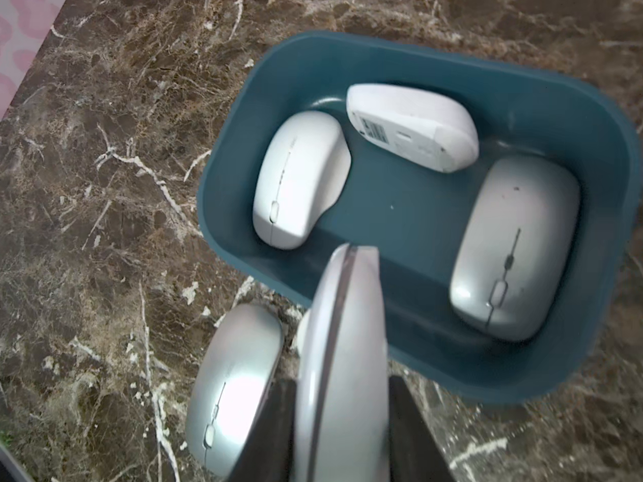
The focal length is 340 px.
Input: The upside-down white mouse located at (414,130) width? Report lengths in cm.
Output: ~5.1 centimetres
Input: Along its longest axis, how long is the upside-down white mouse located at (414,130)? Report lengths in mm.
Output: ~92 millimetres
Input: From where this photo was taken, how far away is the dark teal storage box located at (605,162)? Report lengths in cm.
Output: ~18.6 centimetres
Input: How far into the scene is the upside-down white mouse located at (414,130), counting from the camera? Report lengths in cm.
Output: ~21.9 centimetres
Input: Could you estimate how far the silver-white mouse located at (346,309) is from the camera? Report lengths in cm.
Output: ~7.5 centimetres
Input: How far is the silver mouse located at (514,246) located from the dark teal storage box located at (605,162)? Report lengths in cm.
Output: ~6.3 centimetres
